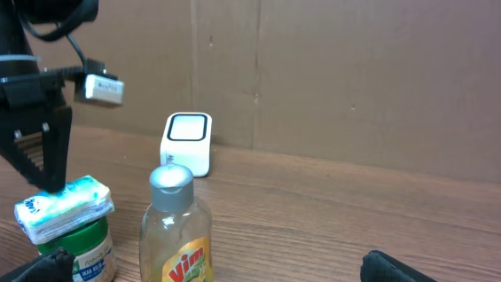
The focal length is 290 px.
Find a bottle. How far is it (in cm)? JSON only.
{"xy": [176, 270], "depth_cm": 22.0}
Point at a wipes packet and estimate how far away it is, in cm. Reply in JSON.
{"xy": [52, 213], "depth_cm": 24.5}
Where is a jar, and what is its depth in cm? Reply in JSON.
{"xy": [86, 242], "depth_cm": 26.8}
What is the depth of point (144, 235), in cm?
22.2
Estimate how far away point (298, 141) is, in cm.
61.7
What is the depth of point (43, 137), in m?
0.252
